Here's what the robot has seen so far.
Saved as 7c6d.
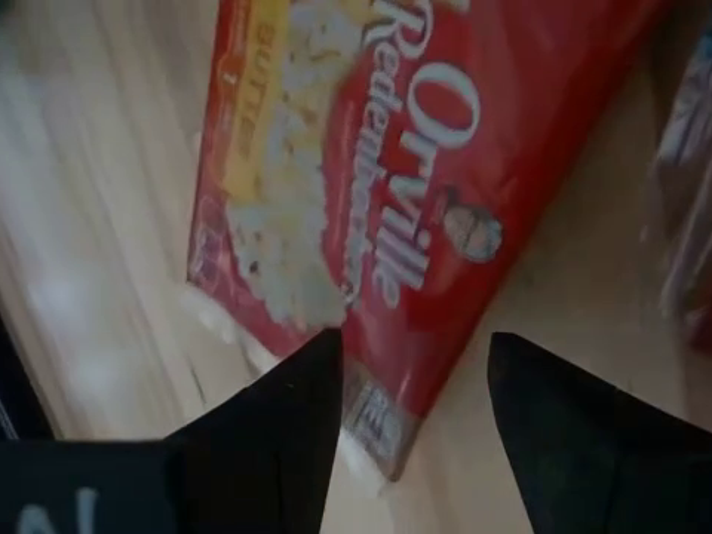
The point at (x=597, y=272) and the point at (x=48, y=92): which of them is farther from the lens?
the point at (x=48, y=92)
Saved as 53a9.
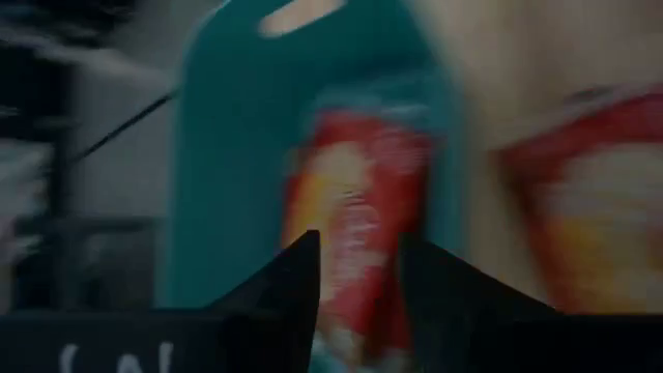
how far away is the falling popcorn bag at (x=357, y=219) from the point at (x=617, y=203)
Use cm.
~13.2 centimetres
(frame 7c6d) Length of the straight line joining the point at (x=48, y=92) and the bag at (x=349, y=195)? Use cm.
~16.2 centimetres
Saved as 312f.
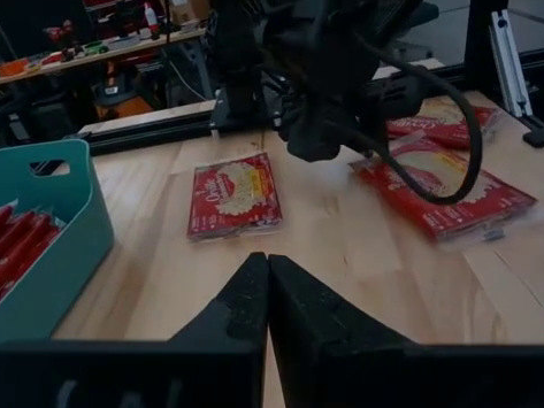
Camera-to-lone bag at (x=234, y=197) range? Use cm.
~44.2 centimetres
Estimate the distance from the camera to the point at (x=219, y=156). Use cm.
~55.9 centimetres
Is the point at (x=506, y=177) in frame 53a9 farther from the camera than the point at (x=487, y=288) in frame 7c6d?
yes
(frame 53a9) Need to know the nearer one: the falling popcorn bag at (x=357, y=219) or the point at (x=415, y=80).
the falling popcorn bag at (x=357, y=219)
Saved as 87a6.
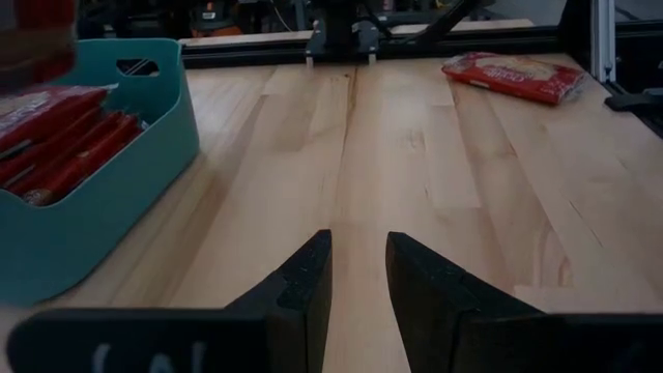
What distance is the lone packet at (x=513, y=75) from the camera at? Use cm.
~45.1 centimetres
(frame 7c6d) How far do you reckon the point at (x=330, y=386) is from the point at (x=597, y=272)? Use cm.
~6.1 centimetres
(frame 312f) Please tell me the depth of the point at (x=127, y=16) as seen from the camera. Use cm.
~286.3 centimetres
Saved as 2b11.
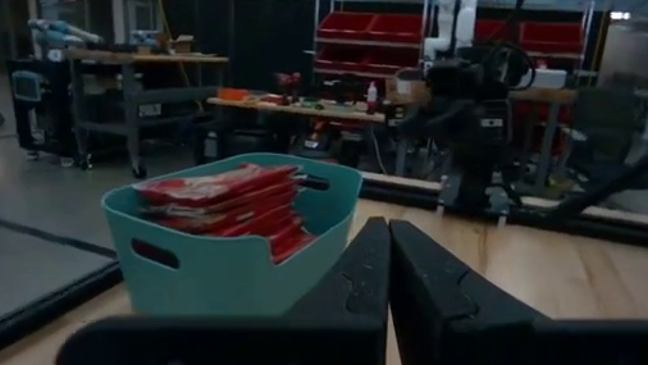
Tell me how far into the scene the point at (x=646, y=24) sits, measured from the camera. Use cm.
~366.9 centimetres
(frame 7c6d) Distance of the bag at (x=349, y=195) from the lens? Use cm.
~10.8 centimetres
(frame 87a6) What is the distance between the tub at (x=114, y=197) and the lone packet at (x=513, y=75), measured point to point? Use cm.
~48.8 centimetres
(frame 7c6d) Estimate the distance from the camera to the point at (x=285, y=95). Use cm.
~11.2 centimetres
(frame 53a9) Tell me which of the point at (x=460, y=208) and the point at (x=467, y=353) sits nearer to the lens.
the point at (x=467, y=353)
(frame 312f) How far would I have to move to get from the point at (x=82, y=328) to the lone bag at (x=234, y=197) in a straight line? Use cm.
~21.3 centimetres
